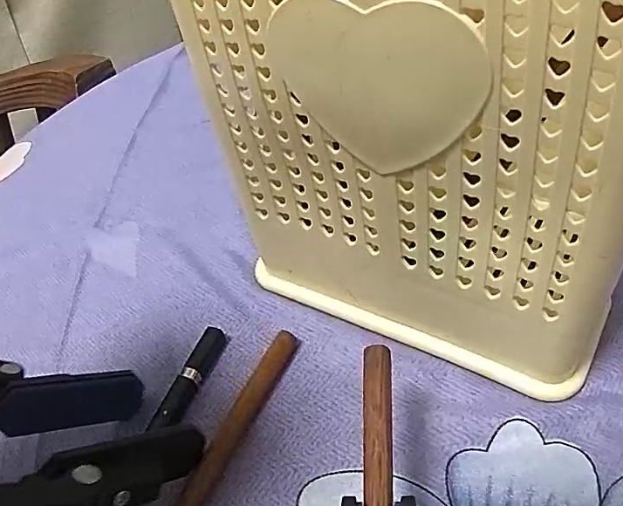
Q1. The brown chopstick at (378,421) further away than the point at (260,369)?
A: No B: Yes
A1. A

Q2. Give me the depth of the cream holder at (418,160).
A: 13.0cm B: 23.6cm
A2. A

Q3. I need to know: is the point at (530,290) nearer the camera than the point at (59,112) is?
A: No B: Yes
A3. B

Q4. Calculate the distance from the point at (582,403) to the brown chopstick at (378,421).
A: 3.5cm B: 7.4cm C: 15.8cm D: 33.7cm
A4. B

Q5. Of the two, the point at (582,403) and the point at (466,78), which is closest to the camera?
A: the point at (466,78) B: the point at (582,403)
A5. A

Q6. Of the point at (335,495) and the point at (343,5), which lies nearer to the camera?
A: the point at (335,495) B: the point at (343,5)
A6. B

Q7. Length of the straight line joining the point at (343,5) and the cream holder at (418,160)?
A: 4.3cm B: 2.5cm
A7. A

